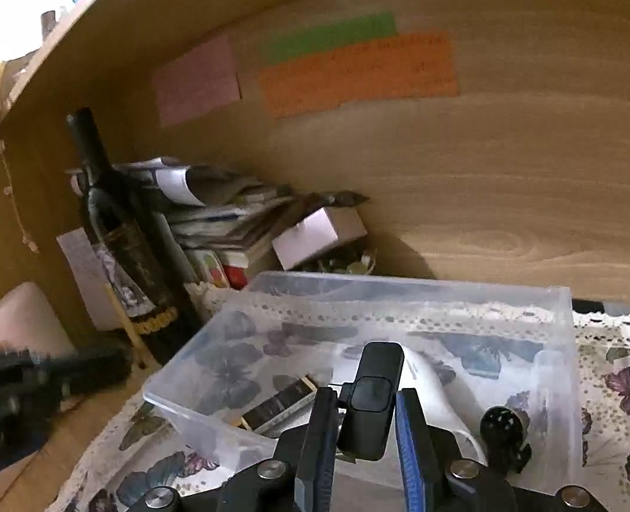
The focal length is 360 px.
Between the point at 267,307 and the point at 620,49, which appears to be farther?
the point at 267,307

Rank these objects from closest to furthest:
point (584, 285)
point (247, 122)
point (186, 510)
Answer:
point (186, 510), point (584, 285), point (247, 122)

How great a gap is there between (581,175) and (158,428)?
0.448 m

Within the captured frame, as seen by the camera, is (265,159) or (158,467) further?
(265,159)

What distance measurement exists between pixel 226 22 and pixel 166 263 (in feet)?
0.918

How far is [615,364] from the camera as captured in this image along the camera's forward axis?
0.207 m

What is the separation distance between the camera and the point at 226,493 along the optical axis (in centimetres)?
6.4

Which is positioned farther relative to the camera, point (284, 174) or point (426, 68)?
point (284, 174)

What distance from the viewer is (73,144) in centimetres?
40.8

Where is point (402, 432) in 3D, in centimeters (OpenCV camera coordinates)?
(2.3, 4.8, 9.0)

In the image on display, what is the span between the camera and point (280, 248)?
371 millimetres

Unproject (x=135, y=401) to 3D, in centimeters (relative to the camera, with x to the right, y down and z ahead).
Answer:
(-19.4, 14.2, 32.9)

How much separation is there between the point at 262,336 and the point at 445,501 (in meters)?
0.308

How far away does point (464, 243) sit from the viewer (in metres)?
0.355

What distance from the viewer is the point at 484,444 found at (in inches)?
7.13

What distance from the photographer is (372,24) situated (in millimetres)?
294

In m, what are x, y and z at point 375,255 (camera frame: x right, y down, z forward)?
(0.062, -0.001, 0.373)

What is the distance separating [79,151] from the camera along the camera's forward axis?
0.299m

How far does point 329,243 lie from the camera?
0.342 m

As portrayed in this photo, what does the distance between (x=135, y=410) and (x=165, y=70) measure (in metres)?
0.416

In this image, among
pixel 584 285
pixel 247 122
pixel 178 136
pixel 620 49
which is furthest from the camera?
pixel 178 136

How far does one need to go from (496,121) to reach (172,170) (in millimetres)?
301

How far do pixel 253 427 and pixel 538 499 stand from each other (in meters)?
0.225
